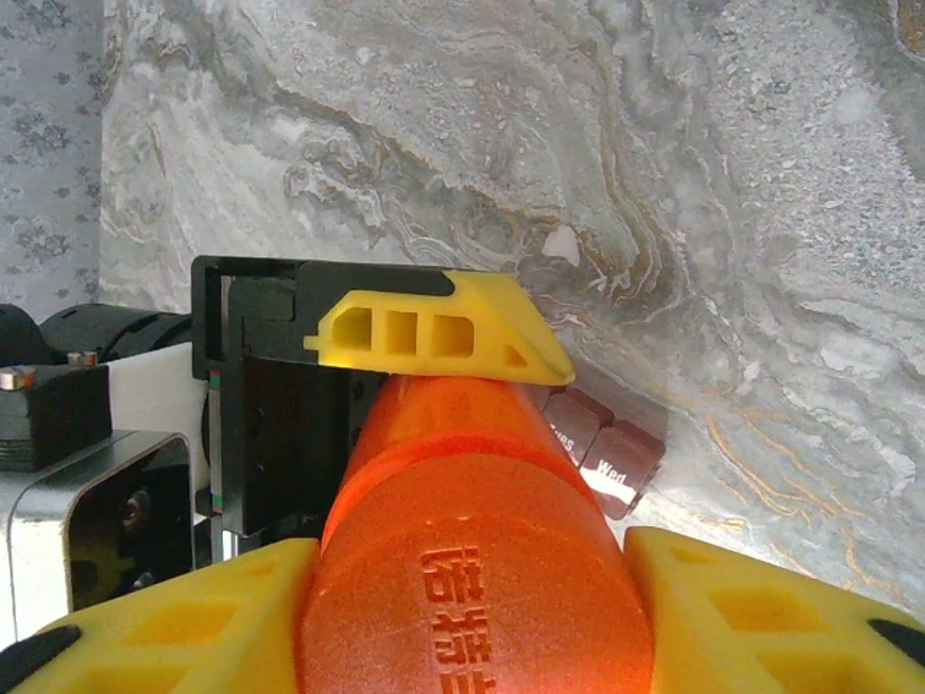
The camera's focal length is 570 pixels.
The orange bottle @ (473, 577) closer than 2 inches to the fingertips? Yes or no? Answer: Yes.
